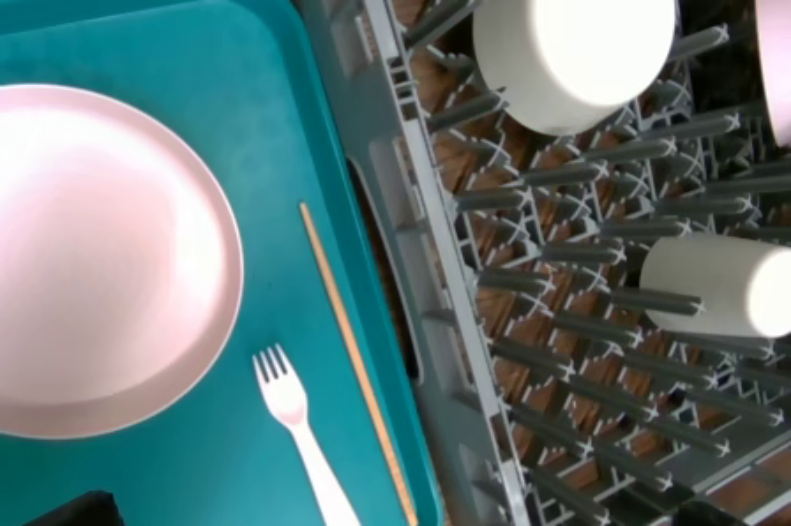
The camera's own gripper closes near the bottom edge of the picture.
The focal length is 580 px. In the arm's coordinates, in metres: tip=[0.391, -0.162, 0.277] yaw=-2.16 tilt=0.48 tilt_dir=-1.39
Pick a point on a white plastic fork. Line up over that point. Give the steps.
White plastic fork: at (279, 382)
Going straight down, the gripper lands at: (239, 322)
Error right in the picture ≈ 0.025 m
Error up in the picture ≈ -0.041 m
Picture right, in the arm's axes = (cos(yaw), sin(yaw)) = (cos(-2.16), sin(-2.16)) = (-0.556, -0.831)
Picture up, in the arm's axes = (-sin(yaw), cos(yaw)) = (0.831, -0.556)
Move = error right · picture right + error up · picture up = 0.025 · (-0.556, -0.831) + (-0.041) · (0.831, -0.556) = (-0.048, 0.002) m
Goal = tip + move = (0.391, -0.162) + (-0.048, 0.002) = (0.343, -0.160) m
Length of the move = √((-0.048)² + 0.002²) = 0.048 m
Lined up before moving (within 0.02 m)? 0.048 ≥ 0.02, so no
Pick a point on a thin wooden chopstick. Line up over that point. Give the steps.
Thin wooden chopstick: at (311, 228)
Going straight down, the gripper lands at: (239, 322)
Error right in the picture ≈ 0.047 m
Error up in the picture ≈ 0.056 m
Picture right, in the arm's axes = (cos(yaw), sin(yaw)) = (cos(-2.16), sin(-2.16)) = (-0.556, -0.831)
Picture up, in the arm's axes = (-sin(yaw), cos(yaw)) = (0.831, -0.556)
Move = error right · picture right + error up · picture up = 0.047 · (-0.556, -0.831) + 0.056 · (0.831, -0.556) = (0.020, -0.070) m
Goal = tip + move = (0.391, -0.162) + (0.020, -0.070) = (0.411, -0.232) m
Length of the move = √(0.020² + (-0.070)²) = 0.073 m
Lined up before moving (within 0.02 m)? 0.073 ≥ 0.02, so no
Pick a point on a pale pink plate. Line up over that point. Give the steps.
Pale pink plate: at (45, 247)
Going straight down, the gripper lands at: (239, 322)
Error right in the picture ≈ -0.101 m
Error up in the picture ≈ 0.042 m
Picture right, in the arm's axes = (cos(yaw), sin(yaw)) = (cos(-2.16), sin(-2.16)) = (-0.556, -0.831)
Picture up, in the arm's axes = (-sin(yaw), cos(yaw)) = (0.831, -0.556)
Move = error right · picture right + error up · picture up = -0.101 · (-0.556, -0.831) + 0.042 · (0.831, -0.556) = (0.091, 0.061) m
Goal = tip + move = (0.391, -0.162) + (0.091, 0.061) = (0.482, -0.101) m
Length of the move = √(0.091² + 0.061²) = 0.110 m
Lined up before moving (within 0.02 m)? 0.110 ≥ 0.02, so no
